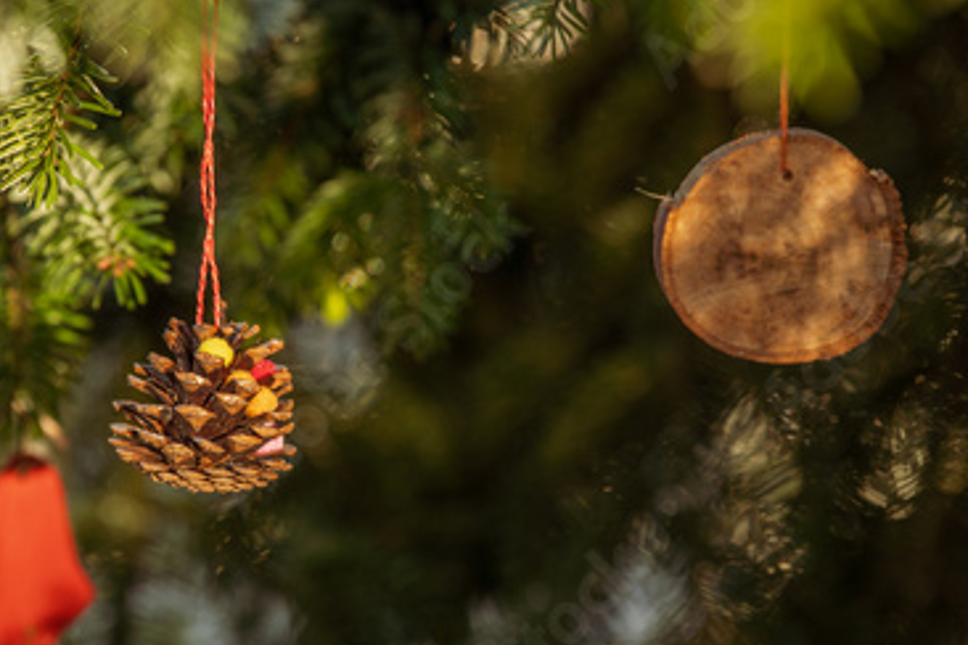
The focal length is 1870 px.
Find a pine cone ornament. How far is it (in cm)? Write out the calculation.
Pixel: (210, 411)
Endpoints: (133, 463), (281, 347)
Apparent size = √((281 − 133)² + (463 − 347)²) = 188 px
Real size ≈ 5.2 cm
Depth = focal length × real size ÷ apparent size = 1870 × 5.2 ÷ 188 = 51.7 cm
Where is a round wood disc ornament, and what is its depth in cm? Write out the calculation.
Pixel: (781, 249)
Endpoints: (654, 252), (903, 247)
Apparent size = √((903 − 654)² + (252 − 247)²) = 249 px
Real size ≈ 6.8 cm
Depth = focal length × real size ÷ apparent size = 1870 × 6.8 ÷ 249 = 51.1 cm
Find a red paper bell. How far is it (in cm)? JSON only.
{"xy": [25, 569], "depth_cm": 58.3}
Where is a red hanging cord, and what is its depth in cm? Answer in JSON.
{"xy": [210, 154], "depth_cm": 50.3}
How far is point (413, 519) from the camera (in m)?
0.67
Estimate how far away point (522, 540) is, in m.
0.64
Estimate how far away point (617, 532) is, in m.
0.64
